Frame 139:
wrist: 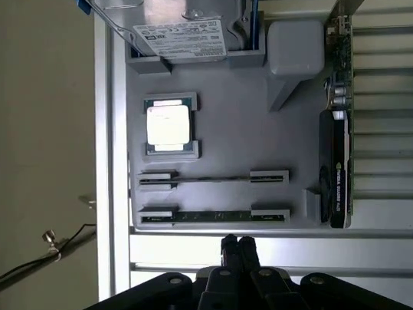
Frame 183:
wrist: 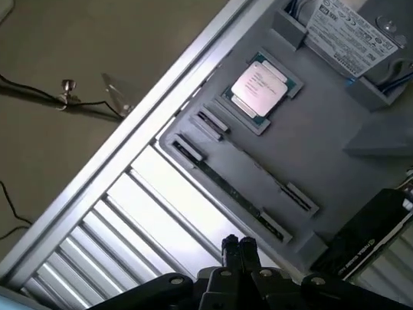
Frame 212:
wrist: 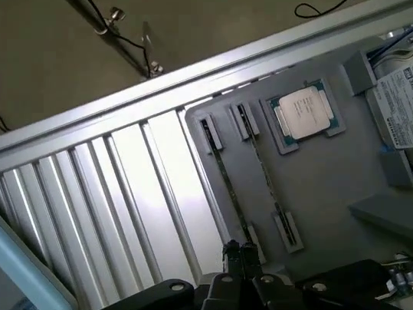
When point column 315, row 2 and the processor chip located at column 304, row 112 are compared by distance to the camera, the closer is the processor chip located at column 304, row 112.
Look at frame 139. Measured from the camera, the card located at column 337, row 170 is 21.7cm away.
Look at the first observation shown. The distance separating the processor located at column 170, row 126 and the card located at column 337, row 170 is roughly 15.6cm.
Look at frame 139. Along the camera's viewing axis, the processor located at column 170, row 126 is 29.3cm out.
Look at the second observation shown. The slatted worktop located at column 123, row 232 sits 31.7cm from the camera.
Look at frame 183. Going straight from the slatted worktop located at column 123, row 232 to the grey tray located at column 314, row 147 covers 21.2cm.
